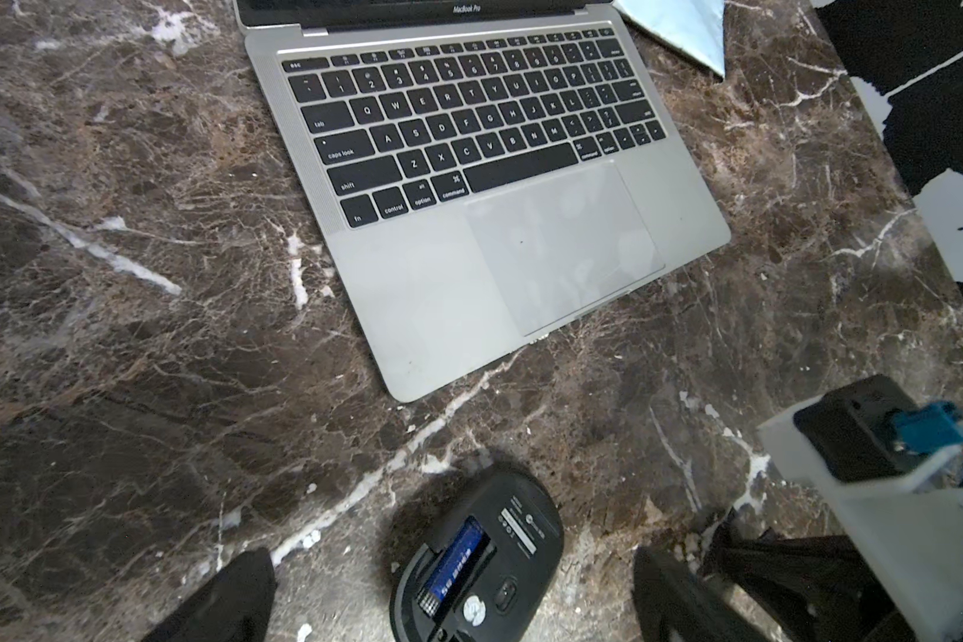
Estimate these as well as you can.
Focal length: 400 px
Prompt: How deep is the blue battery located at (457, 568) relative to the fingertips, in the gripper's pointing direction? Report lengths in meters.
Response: 0.052 m

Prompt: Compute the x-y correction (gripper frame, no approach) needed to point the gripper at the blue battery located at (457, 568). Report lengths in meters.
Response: Right: 0.002 m / down: 0.076 m

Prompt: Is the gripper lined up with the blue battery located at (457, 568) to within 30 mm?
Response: No

